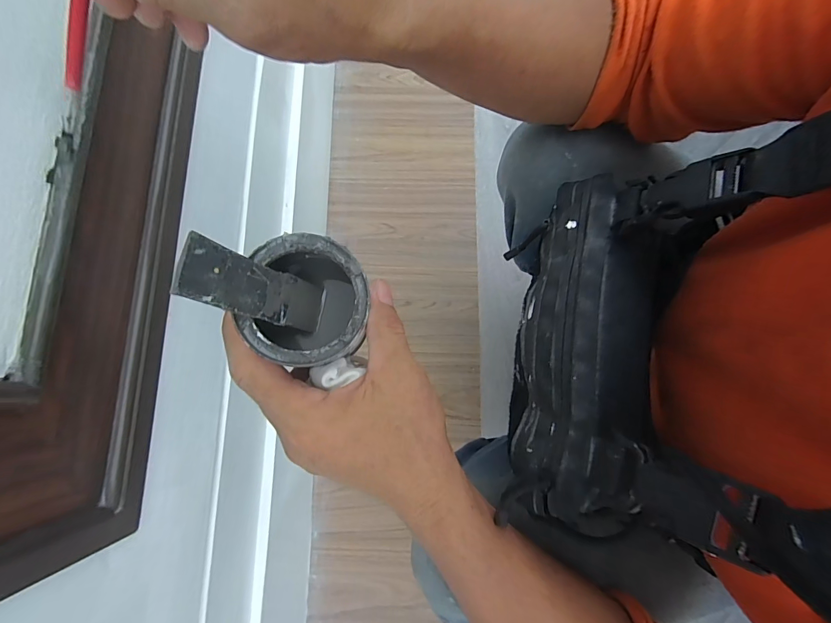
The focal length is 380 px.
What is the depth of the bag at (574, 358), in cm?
24.4
